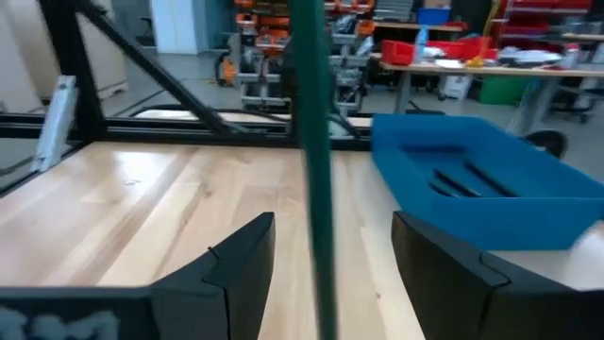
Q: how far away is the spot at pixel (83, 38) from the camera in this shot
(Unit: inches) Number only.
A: 17.7
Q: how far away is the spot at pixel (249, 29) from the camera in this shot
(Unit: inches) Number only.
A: 79.1
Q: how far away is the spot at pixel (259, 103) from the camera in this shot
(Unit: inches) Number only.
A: 83.3
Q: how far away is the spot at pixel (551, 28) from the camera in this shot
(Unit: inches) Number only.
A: 136.1
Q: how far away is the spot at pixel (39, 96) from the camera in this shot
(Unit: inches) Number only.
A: 119.1
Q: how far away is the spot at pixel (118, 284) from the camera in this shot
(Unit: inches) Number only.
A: 9.9
